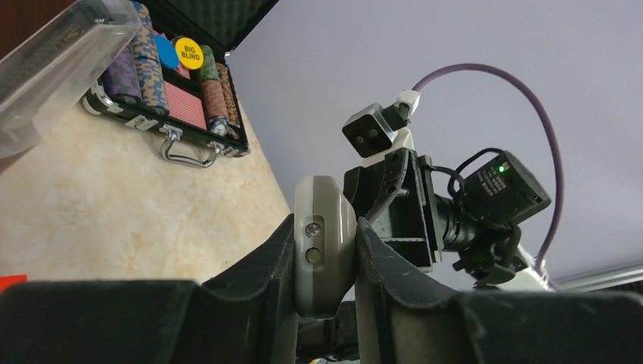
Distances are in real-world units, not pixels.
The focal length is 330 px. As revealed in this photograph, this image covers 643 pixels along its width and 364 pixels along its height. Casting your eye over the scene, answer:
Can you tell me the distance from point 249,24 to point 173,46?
0.597 feet

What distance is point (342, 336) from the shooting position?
535 mm

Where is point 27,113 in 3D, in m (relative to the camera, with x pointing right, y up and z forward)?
(-0.174, 0.040, 0.188)

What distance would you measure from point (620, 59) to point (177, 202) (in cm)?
85.5

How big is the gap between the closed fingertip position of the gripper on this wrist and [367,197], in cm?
14.9

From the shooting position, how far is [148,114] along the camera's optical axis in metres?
0.395

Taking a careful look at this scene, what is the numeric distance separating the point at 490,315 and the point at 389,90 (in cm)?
74.1

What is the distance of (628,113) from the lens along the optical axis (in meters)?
0.670

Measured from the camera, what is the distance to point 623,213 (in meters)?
0.731

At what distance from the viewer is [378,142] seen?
317 mm

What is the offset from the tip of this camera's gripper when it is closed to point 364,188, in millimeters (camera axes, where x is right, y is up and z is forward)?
(34, 14, 148)

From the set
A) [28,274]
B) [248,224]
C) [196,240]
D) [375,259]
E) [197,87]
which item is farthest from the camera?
[248,224]

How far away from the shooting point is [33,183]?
0.284 m

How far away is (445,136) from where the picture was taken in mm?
742

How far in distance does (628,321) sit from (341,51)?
75.4 centimetres

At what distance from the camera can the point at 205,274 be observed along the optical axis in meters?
0.446

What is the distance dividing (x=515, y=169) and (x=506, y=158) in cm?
1.3

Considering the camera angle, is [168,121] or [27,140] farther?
[168,121]

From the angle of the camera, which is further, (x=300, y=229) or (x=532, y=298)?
(x=300, y=229)

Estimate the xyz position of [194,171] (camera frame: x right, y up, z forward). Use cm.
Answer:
(-20.3, 1.7, 50.2)

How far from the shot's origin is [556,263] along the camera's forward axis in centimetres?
79.2

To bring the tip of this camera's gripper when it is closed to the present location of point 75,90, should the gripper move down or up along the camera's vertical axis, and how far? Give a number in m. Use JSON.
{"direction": "up", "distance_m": 0.075}

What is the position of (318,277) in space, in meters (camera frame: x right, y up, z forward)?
(-0.003, -0.030, 0.103)

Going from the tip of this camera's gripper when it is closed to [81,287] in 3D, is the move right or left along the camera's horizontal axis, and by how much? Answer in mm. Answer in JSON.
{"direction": "left", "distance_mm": 25}

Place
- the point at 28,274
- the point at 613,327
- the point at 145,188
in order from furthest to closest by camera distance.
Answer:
the point at 145,188 > the point at 28,274 > the point at 613,327

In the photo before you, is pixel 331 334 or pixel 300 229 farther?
pixel 331 334

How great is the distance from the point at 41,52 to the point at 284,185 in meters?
0.688
